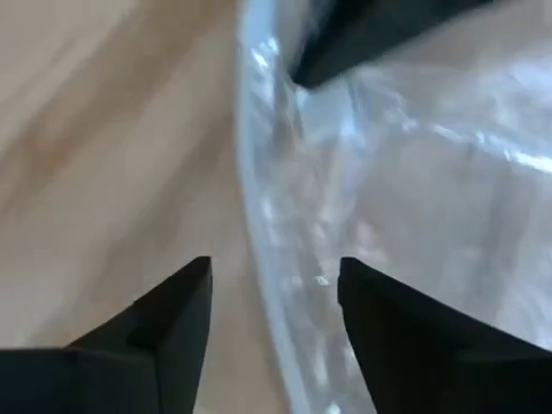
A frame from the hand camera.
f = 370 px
The plastic bag seen at 420,207 is on the left or the right of the end effector? Not visible? Then just say 'n/a'.
Right.
